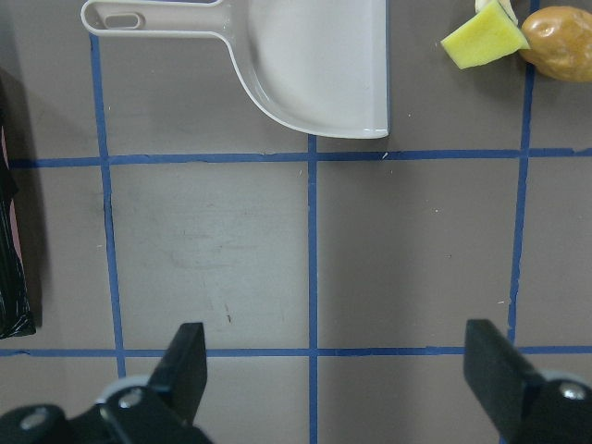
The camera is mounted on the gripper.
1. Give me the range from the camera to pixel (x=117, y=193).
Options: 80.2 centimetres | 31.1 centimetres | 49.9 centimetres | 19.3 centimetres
49.9 centimetres
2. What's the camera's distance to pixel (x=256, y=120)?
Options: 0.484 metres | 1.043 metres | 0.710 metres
0.484 metres
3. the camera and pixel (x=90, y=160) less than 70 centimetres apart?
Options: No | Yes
Yes
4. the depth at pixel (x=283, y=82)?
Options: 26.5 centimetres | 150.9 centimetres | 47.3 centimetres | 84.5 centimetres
47.3 centimetres
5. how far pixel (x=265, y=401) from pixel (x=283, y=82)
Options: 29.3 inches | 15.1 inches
15.1 inches
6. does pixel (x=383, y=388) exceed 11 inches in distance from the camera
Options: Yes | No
Yes
